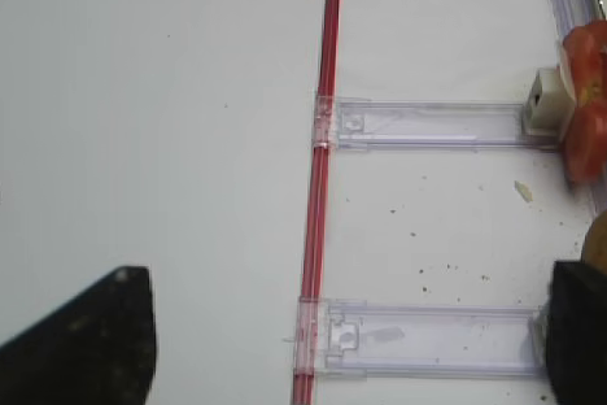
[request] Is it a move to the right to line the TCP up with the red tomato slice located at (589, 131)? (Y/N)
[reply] Y
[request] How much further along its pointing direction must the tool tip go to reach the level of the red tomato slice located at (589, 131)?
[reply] 220mm forward.
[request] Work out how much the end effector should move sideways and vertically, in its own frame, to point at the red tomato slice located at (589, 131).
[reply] 131mm right, then 40mm down.
